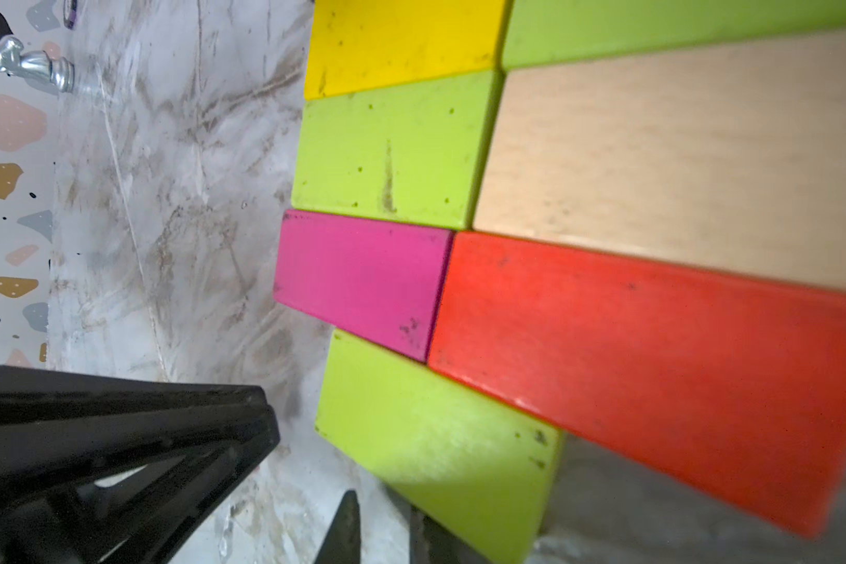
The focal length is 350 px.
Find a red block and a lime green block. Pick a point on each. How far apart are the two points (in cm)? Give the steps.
Red block: pixel (720, 375), depth: about 4.9 cm
Lime green block: pixel (391, 157), depth: about 8.4 cm
Difference across the image: about 6.3 cm
Depth difference = 8.4 - 4.9 = 3.5 cm
Total distance = sqrt(difference across the image^2 + depth difference^2) = sqrt(6.3^2 + 3.5^2) = 7.2 cm
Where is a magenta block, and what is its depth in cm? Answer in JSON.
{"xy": [360, 271], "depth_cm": 9.0}
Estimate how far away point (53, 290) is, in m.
0.398
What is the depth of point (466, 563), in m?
0.088
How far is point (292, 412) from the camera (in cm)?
13.1
